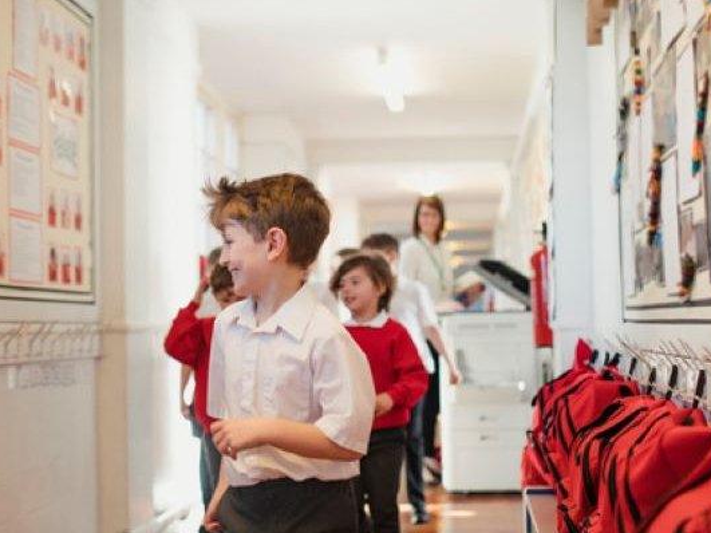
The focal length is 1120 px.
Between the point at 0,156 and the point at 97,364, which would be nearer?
the point at 0,156

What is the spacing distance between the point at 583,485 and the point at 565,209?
2238 millimetres

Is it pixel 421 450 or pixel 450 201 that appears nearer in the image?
pixel 421 450

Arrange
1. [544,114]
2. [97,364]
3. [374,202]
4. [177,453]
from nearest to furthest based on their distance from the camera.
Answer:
[97,364] → [177,453] → [544,114] → [374,202]

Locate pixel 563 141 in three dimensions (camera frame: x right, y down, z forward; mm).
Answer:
(769, -464, 4177)

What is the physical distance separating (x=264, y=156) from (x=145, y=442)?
5147 millimetres

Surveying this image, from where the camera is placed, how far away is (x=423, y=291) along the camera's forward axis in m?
5.98

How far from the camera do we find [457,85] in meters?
8.54

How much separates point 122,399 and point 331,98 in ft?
15.7

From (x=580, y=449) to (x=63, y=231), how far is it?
2669 mm

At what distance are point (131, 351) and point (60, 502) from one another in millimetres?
829

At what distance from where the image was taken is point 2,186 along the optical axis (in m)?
3.70

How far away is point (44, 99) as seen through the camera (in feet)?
13.5

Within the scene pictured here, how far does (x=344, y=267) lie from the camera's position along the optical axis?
13.1ft

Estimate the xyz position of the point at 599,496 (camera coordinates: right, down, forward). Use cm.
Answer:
(42, 40, 193)

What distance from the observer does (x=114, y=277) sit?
469 cm

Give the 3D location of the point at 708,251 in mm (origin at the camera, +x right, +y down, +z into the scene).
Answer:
(668, -29, 2128)

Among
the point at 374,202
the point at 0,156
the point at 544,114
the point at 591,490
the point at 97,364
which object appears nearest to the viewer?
the point at 591,490

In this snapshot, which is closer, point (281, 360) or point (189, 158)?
point (281, 360)

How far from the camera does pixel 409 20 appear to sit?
259 inches

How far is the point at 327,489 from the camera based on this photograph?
82.1 inches

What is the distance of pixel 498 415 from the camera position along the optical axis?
627 cm

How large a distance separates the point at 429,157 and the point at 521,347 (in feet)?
16.8
